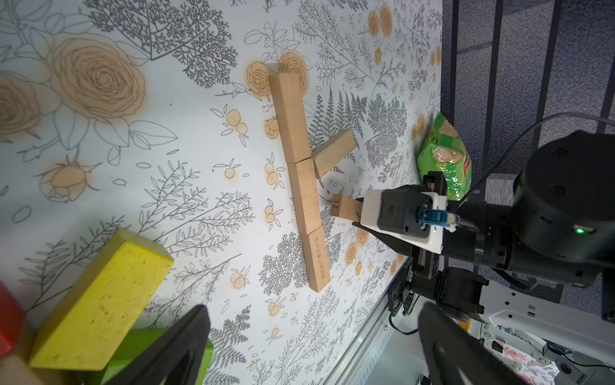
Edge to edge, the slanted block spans 3 cm.
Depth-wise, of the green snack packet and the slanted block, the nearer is the slanted block.
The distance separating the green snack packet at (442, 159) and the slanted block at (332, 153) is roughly 30 cm.
